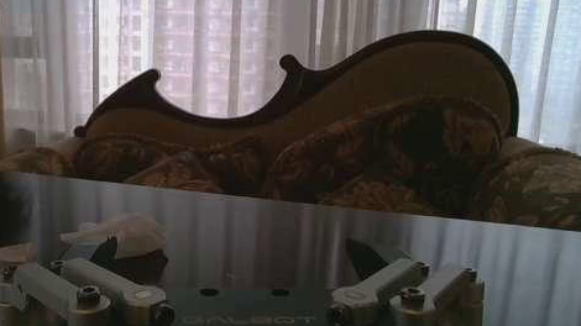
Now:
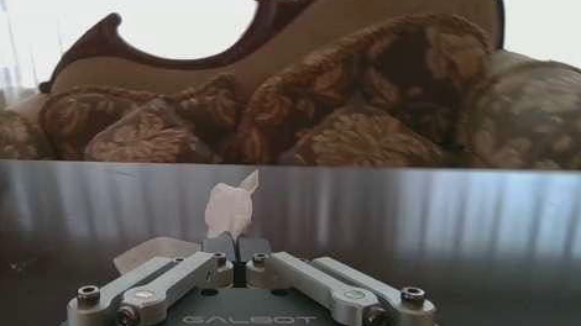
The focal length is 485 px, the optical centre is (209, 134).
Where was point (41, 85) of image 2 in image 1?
[76, 129]
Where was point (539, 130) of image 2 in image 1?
[546, 209]
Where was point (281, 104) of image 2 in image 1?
[303, 166]
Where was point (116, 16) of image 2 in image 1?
[156, 72]
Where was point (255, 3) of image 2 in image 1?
[284, 72]
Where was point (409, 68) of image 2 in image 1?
[426, 144]
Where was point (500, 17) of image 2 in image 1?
[512, 106]
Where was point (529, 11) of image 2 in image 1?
[541, 104]
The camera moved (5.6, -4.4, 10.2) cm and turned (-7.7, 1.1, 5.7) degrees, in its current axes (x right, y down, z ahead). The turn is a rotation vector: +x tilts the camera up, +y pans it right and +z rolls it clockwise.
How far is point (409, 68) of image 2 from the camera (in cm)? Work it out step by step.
In image 1: (426, 144)
Lens distortion: small
Corrected for the turn = (426, 144) rotated by (7.7, -1.1, -5.7) degrees = (414, 58)
Shift in y = 58 - 68 = -10 px
Pixels from centre = 58 - 134 = -76 px
Depth = (focal length × move down - pixels from centre × move ahead) / shift = (485 × (-4.4) - (-76) × 10.2) / (-10) = (-2134 - (-775.2)) / (-10) = -1358.8 / (-10) = 135.9 cm
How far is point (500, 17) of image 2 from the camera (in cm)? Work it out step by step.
In image 1: (512, 106)
Lens distortion: small
Corrected for the turn = (512, 106) rotated by (7.7, -1.1, -5.7) degrees = (498, 10)
Shift in y = 10 - 17 = -7 px, too small to triangulate
Estimated depth ≈ 152.0 cm
